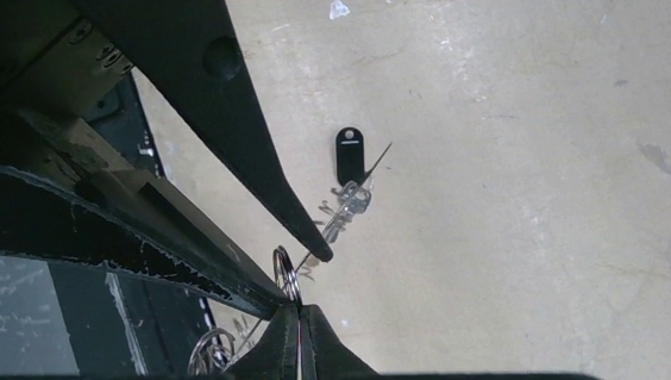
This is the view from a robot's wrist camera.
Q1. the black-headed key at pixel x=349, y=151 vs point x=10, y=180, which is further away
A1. The black-headed key at pixel x=349, y=151, I'd say.

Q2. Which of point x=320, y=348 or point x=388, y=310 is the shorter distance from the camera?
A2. Point x=320, y=348 is closer.

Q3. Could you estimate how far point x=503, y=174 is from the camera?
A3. It's about 41.6 cm away.

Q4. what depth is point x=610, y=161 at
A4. It's 41.7 cm away.

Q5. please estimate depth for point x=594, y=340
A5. 40.2 cm or so.

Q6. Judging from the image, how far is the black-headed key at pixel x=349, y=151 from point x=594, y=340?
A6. I get 23.7 cm.

